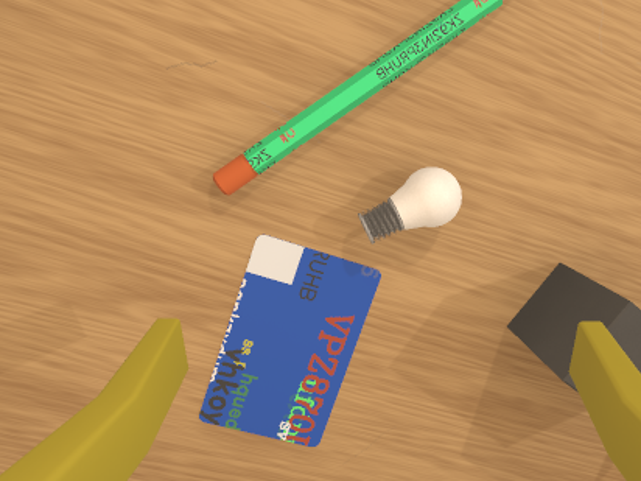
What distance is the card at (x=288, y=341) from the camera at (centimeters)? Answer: ~23.8 centimeters
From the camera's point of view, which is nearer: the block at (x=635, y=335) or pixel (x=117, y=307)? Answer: the block at (x=635, y=335)
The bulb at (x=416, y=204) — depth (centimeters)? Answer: ~20.8 centimeters
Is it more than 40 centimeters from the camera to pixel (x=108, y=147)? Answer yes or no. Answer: no
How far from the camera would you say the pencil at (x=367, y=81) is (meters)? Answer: ~0.208 meters
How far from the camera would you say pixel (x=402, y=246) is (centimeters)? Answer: ~23.3 centimeters
